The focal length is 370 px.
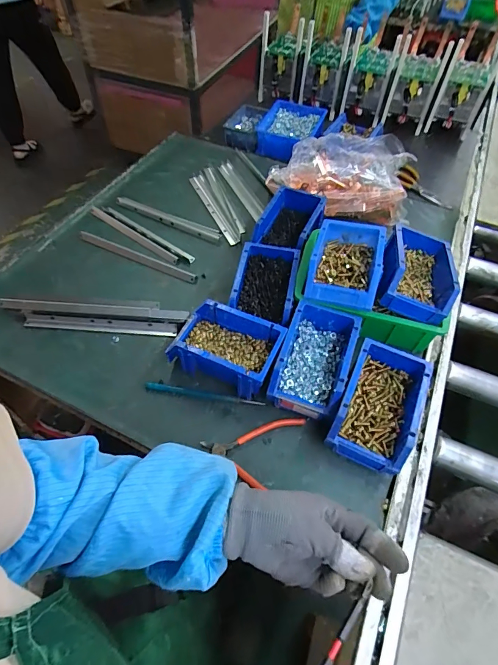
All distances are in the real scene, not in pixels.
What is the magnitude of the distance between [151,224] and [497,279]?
762 mm

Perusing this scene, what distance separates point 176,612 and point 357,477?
281 mm

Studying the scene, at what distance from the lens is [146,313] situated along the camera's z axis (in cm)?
63.9

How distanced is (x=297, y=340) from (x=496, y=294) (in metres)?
0.80

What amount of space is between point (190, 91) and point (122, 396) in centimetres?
180.7

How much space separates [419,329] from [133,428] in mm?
456

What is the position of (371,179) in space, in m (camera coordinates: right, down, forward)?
(0.256, -0.320, 0.775)

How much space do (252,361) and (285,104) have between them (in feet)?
2.81

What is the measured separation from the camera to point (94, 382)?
0.58m

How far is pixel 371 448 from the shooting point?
1.617 ft

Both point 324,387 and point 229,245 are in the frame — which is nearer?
point 324,387

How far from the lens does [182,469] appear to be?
13.05 inches

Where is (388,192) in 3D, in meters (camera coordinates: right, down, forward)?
(0.288, -0.290, 0.766)

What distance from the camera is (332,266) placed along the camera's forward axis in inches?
23.55

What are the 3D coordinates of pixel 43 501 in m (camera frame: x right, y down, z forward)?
(-0.157, 0.129, 0.284)

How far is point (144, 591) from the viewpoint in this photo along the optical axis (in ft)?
1.33

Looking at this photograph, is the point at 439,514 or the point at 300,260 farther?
the point at 439,514

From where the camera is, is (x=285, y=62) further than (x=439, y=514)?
Yes

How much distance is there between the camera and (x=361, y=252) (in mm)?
631

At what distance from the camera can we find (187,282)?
71.0 cm

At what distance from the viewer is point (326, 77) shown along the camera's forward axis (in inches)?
40.46

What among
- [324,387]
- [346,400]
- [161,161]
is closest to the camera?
[346,400]

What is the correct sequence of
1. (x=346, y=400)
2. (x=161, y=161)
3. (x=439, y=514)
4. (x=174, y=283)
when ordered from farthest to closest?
(x=161, y=161), (x=439, y=514), (x=174, y=283), (x=346, y=400)
